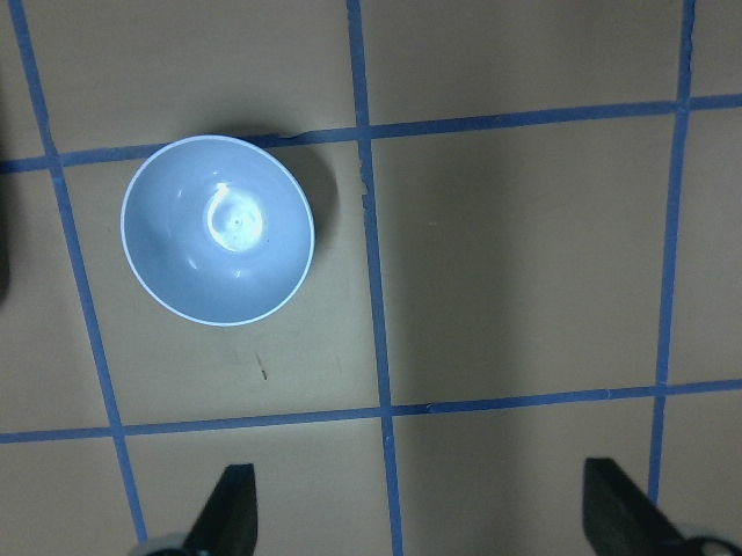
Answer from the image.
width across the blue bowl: 13.5cm.
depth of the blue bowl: 42.7cm.
